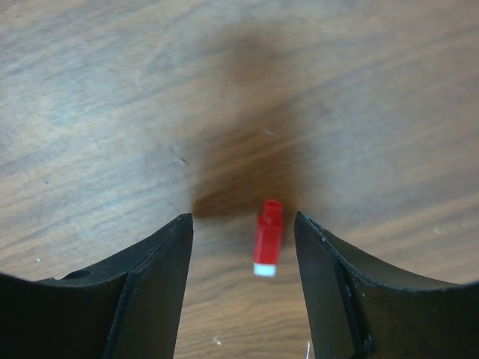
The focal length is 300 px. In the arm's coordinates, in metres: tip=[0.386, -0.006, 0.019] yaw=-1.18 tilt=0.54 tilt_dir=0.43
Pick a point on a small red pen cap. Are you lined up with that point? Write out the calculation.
Small red pen cap: at (268, 241)
Spot straight below the gripper: (243, 213)
Error right in the picture ≈ 0.013 m
Error up in the picture ≈ -0.011 m
Picture right, in the arm's axes = (cos(yaw), sin(yaw)) = (cos(-1.18), sin(-1.18)) = (0.381, -0.925)
Picture up, in the arm's axes = (-sin(yaw), cos(yaw)) = (0.925, 0.381)
Move = error right × picture right + error up × picture up = 0.013 × (0.381, -0.925) + (-0.011) × (0.925, 0.381) = (-0.005, -0.016) m
Goal = tip + move = (0.386, -0.006) + (-0.005, -0.016) = (0.381, -0.022) m
Length of the move = √((-0.005)² + (-0.016)²) = 0.017 m
Lined up (within 0.02 m)? 0.017 < 0.02, so yes
